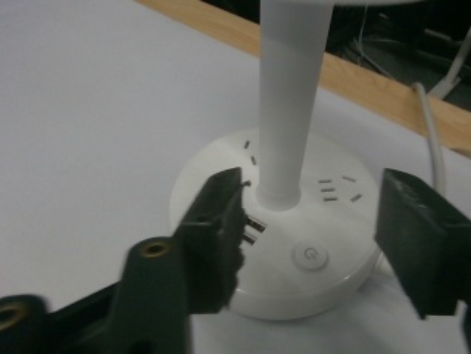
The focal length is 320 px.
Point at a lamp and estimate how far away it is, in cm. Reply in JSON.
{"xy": [311, 251], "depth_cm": 15.1}
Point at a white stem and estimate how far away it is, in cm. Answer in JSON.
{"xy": [293, 21], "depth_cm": 9.8}
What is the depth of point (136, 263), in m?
0.06
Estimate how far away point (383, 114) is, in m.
0.32
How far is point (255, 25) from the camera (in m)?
0.42
